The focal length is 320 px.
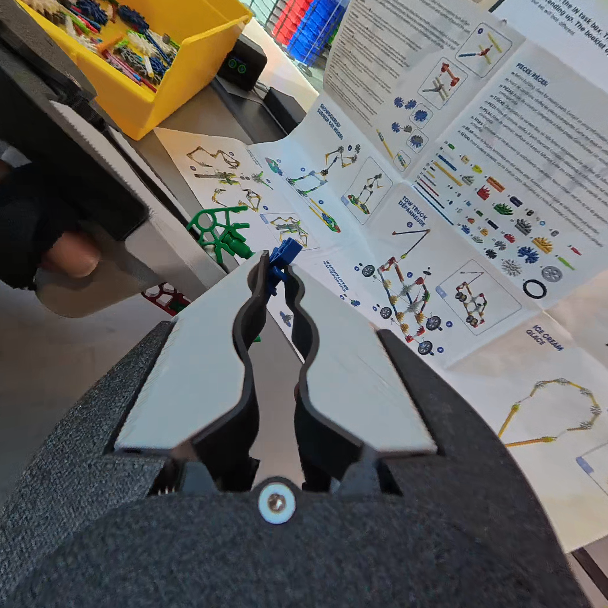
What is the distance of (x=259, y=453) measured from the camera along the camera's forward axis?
20.4 cm

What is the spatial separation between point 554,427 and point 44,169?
0.429 metres

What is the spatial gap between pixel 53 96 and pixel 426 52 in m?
0.352

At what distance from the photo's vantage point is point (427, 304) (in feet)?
1.264

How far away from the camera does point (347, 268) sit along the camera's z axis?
405 mm

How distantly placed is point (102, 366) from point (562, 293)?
0.377 m

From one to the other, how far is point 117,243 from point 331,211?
35.5cm

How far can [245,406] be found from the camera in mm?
71

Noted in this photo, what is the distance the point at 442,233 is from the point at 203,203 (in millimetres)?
253

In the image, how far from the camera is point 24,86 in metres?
0.073

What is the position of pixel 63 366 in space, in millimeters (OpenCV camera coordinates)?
(-127, 33, 159)

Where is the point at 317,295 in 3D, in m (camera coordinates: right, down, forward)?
(0.003, -0.003, 0.111)

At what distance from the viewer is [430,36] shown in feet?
1.035

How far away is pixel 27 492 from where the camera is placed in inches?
2.09

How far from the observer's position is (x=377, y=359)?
87 mm

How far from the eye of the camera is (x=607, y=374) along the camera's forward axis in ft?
1.048

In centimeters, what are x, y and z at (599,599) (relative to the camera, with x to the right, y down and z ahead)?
(28.6, 28.9, 35.3)

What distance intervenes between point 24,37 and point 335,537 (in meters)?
0.147
